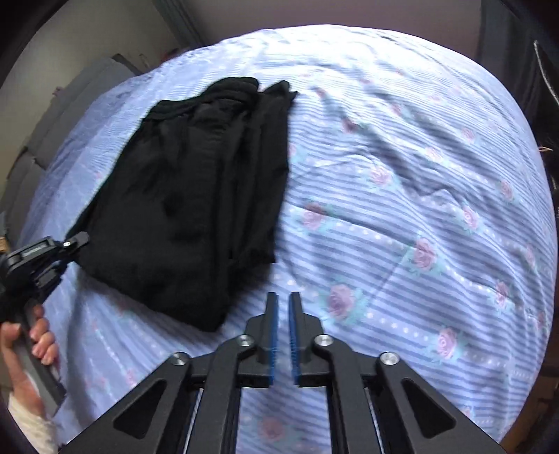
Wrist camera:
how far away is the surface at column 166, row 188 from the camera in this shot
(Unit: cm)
~18.3 centimeters
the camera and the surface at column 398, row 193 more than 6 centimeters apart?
yes
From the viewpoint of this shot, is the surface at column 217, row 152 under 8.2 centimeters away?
no
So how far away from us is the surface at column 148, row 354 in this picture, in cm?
~14.3 centimeters
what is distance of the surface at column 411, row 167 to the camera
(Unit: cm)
~15.3 centimeters
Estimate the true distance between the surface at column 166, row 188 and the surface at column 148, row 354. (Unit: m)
~0.155 meters
